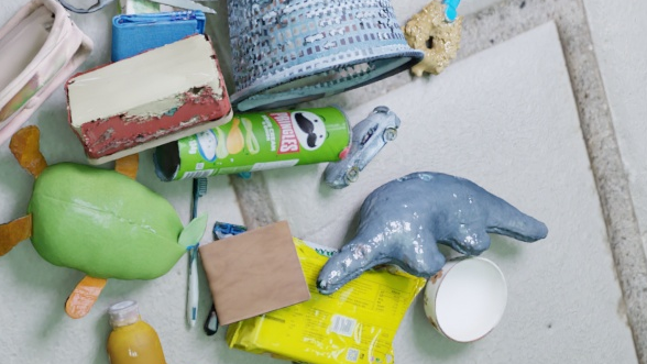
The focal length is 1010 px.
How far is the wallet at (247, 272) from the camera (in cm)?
119.3
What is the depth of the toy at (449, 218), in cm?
125.3
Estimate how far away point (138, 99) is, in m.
1.04
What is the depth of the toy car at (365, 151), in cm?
124.8
